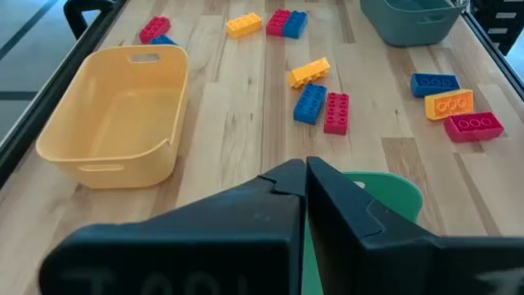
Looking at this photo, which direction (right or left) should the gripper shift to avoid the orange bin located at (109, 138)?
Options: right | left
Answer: right
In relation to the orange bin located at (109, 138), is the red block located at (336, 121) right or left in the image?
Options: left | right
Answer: right
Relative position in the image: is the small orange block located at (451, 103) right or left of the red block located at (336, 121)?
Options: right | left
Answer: right
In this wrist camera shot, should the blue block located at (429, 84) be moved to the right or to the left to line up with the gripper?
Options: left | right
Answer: left
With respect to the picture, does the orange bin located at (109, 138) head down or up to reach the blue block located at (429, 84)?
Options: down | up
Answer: up
